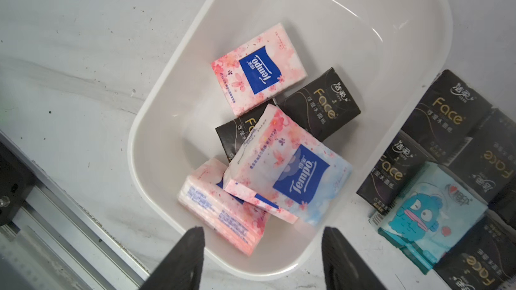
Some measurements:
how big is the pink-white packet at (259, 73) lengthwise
~7.3 centimetres
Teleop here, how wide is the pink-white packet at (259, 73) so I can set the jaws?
~5.2 centimetres
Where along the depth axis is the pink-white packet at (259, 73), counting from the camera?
~19.2 centimetres
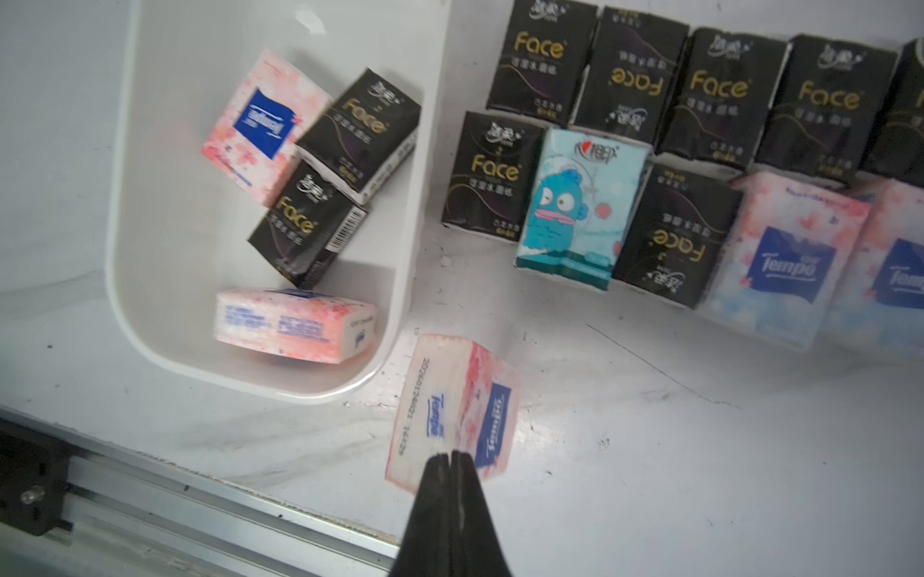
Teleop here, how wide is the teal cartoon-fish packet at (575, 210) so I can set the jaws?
~5.3 centimetres
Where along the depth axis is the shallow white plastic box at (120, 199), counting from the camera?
~17.5 centimetres
